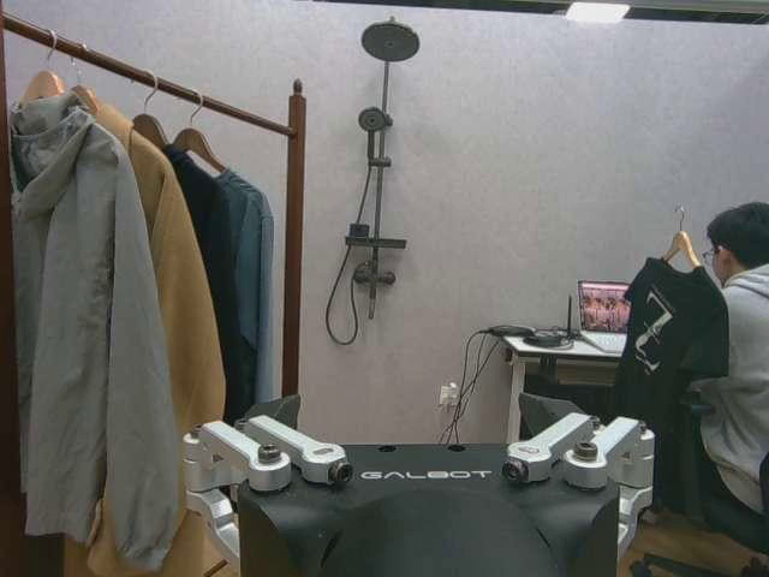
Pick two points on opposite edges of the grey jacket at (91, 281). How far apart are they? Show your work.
Actual size ≈ 59.2 cm
Edges: (83, 110), (102, 493)
Size in the image = sqrt((102 - 83)^2 + (493 - 110)^2) = 383 px
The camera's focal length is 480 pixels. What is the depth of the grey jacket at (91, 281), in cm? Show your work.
Distance = focal length * actual size / size in the image = 480 * 59.2 / 383 = 74.2 cm
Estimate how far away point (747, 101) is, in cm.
217.7
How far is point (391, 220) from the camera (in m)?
2.258
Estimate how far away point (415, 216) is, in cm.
225.4
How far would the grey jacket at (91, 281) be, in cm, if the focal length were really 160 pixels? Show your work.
Distance = focal length * actual size / size in the image = 160 * 59.2 / 383 = 24.7 cm
